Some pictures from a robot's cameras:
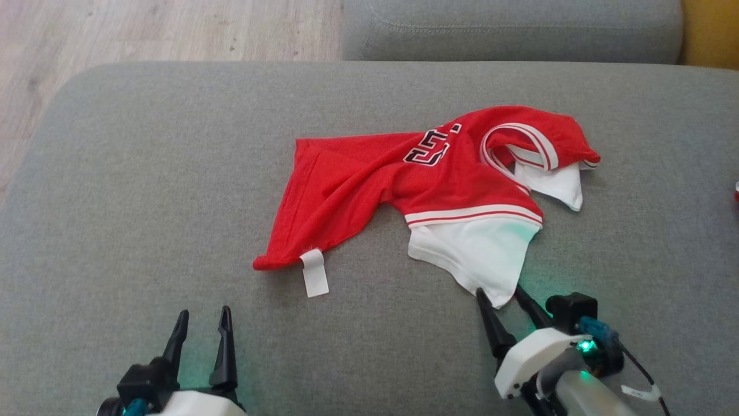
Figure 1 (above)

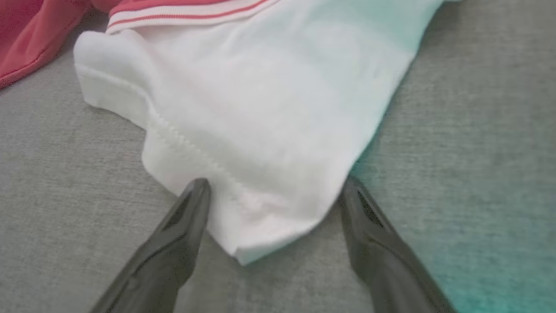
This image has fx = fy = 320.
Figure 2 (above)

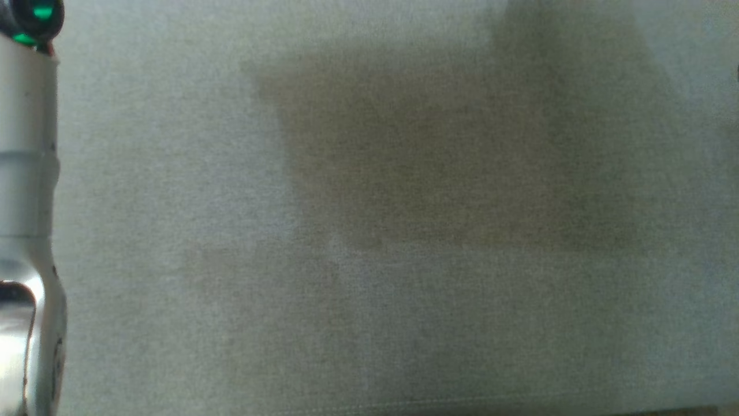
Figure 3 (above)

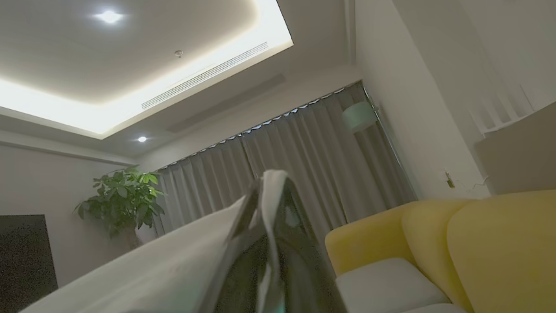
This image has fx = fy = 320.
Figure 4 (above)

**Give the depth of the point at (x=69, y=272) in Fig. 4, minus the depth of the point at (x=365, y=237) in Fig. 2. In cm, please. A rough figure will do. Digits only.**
247

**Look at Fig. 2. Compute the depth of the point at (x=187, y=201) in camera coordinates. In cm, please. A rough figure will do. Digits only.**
9

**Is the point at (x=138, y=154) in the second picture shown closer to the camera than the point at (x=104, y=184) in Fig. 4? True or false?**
true

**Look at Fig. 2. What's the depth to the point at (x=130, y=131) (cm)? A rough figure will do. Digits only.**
13

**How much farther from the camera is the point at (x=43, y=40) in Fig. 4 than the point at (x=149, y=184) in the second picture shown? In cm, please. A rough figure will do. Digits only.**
209

